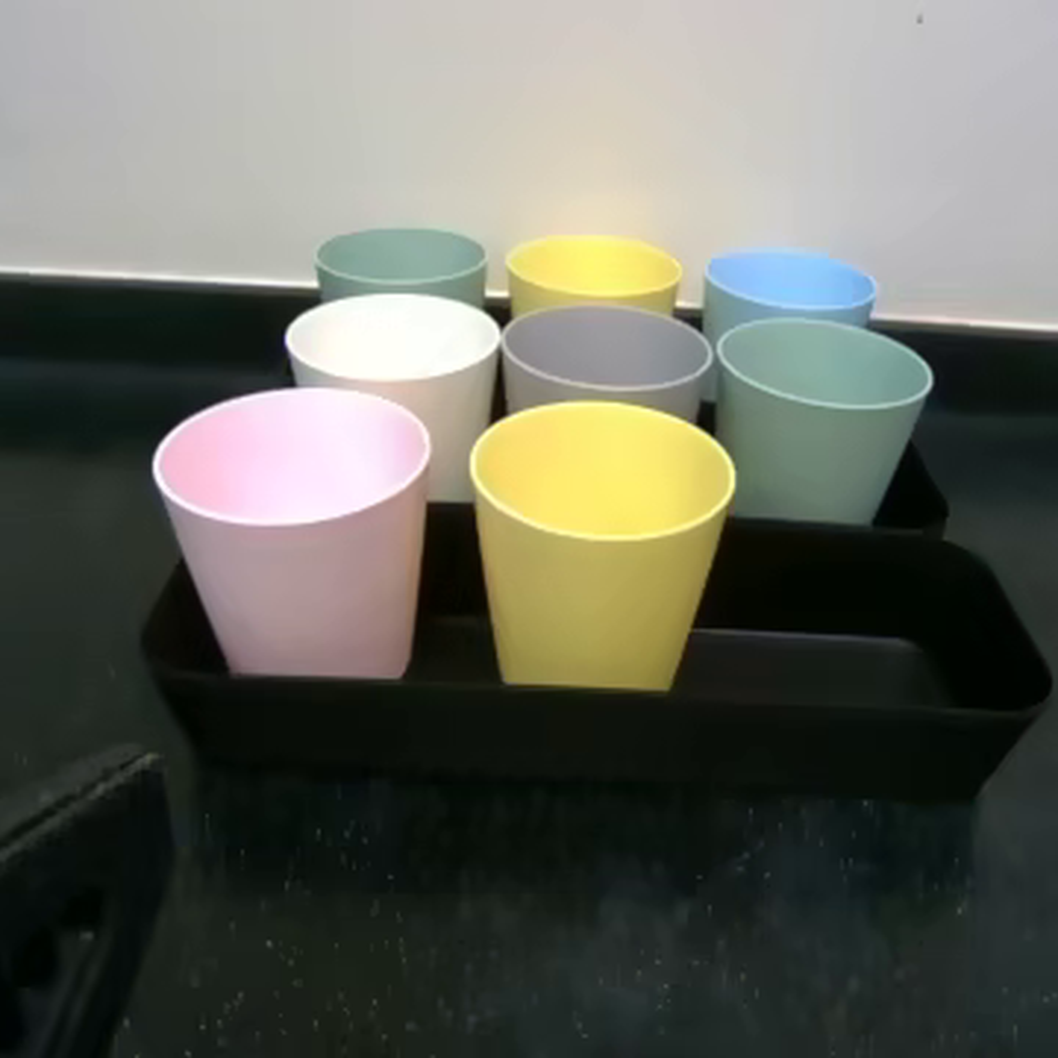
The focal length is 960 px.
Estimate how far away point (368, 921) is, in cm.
24.7
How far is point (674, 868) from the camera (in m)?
0.266
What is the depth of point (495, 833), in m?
0.273
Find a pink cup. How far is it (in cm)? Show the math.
Location: (289, 468)
Edges: (286, 675), (294, 390)
Size in the image = √((294 − 286)² + (675 − 390)²) = 285 px
True size ≈ 8.7 cm
Distance = focal length × true size ÷ size in the image = 960 × 8.7 ÷ 285 = 29.3 cm
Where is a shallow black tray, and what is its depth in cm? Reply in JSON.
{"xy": [865, 677], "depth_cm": 33.7}
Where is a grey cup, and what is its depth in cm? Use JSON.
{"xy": [615, 354], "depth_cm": 38.6}
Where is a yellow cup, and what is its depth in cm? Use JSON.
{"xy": [603, 480], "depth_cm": 30.8}
